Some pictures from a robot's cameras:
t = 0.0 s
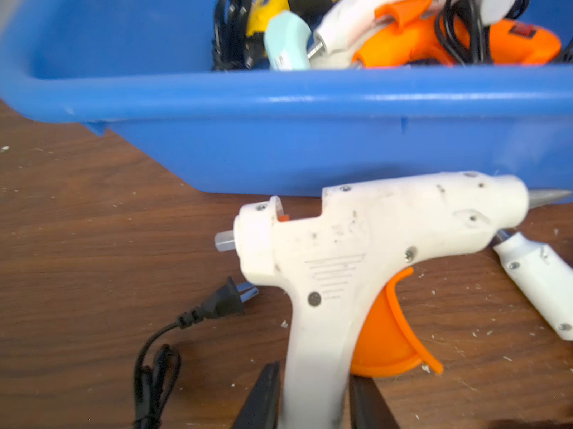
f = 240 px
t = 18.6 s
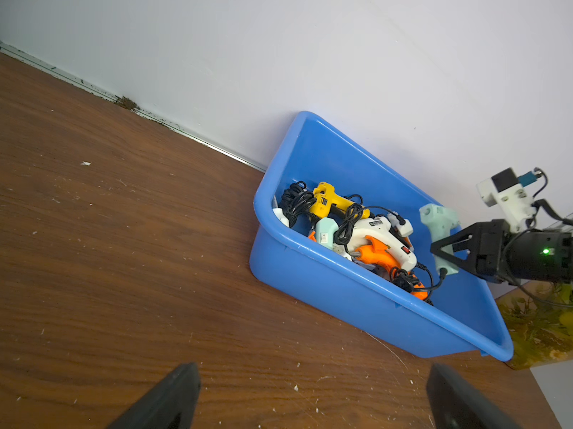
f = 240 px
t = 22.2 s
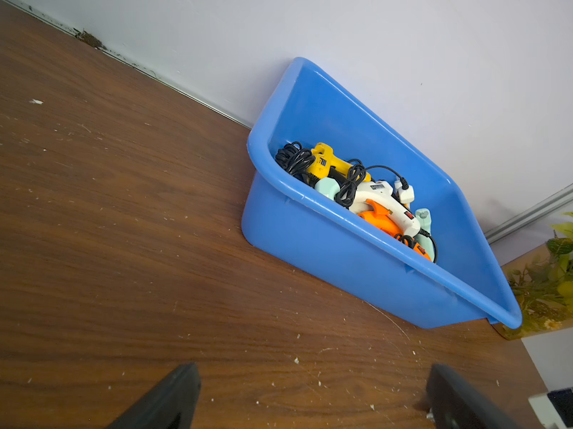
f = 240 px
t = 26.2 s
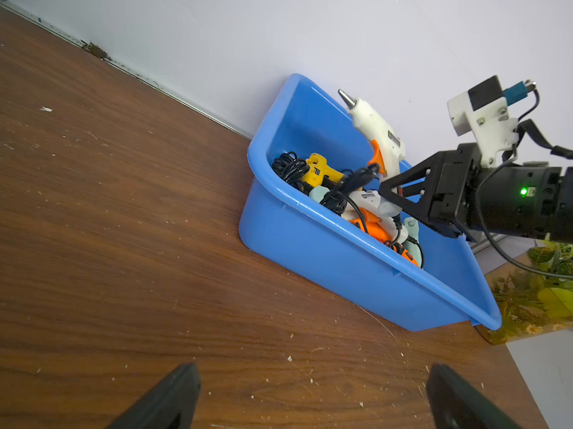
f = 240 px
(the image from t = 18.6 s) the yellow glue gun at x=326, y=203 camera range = 16.0 in.
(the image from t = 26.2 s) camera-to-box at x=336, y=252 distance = 10.5 in.
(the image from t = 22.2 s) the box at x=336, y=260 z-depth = 10.6 in.
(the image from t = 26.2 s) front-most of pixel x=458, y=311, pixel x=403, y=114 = Pixel x=458, y=311.
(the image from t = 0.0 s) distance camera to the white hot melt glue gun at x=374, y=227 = 3.4 in.
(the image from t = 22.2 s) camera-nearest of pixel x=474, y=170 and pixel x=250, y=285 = Pixel x=250, y=285.
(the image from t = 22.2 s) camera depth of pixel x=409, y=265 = 8.9 in.
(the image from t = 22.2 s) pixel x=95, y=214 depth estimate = 9.6 in.
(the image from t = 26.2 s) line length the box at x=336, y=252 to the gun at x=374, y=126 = 5.8 in.
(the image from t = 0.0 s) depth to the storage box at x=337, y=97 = 3.5 in.
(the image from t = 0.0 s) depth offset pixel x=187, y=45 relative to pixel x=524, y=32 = 3.4 in.
